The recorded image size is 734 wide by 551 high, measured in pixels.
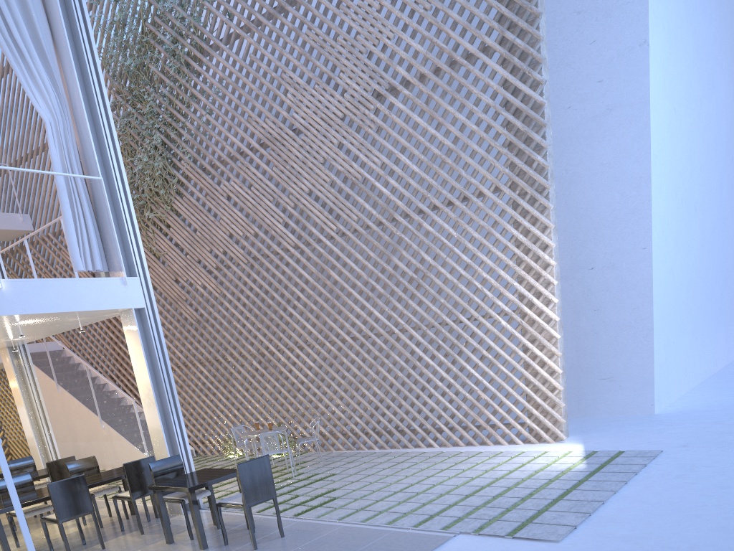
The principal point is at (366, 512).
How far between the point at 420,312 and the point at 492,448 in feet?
3.68

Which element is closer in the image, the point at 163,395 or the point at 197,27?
the point at 163,395

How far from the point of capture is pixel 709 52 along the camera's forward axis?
524 cm

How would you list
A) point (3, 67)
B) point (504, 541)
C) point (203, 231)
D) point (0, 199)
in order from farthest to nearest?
point (0, 199), point (3, 67), point (203, 231), point (504, 541)

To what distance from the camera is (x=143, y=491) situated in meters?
3.33

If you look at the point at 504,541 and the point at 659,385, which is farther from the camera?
the point at 659,385

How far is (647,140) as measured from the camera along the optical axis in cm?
408

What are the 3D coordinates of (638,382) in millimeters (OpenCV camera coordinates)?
(2110, -1011, 4586)

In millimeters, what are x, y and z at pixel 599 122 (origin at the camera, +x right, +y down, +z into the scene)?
(1665, -2793, 4221)

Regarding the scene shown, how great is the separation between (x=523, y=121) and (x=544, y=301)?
1.08 m

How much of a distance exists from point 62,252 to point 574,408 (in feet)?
18.0

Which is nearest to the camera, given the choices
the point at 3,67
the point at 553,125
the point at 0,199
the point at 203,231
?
the point at 553,125

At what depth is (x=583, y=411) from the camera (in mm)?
4916

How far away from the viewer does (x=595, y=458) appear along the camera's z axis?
3.48 meters

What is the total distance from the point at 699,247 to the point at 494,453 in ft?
10.8

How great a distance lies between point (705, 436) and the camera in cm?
363

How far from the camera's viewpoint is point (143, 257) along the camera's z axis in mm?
3353

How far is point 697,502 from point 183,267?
4.77 m

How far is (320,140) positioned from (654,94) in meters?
2.35

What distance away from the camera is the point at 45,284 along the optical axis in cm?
296

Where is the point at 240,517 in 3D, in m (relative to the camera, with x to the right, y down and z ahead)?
(-0.73, 0.03, 3.38)

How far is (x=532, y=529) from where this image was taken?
2457 millimetres
